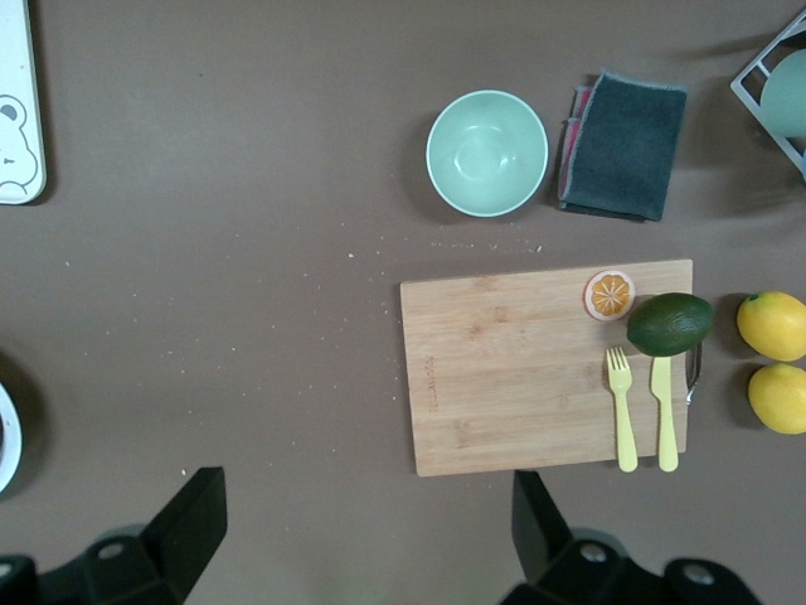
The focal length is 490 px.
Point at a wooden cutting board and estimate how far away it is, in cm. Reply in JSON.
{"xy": [510, 393], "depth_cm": 56.9}
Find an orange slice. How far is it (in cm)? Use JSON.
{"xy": [611, 289], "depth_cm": 54.3}
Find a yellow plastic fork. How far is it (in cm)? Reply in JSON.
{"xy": [620, 374], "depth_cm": 55.5}
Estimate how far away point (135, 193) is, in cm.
53.5
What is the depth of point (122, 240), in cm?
54.5
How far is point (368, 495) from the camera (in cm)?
60.8
